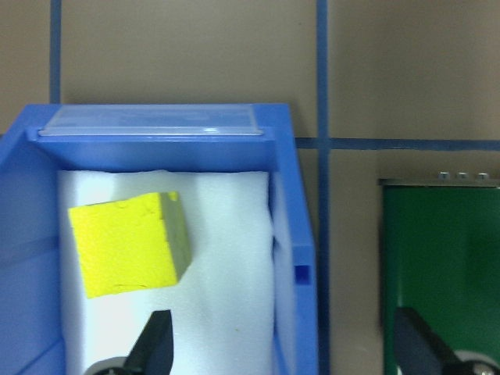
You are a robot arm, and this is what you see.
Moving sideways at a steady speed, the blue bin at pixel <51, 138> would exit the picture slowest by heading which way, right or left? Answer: right
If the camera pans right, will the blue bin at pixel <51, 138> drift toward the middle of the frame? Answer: no
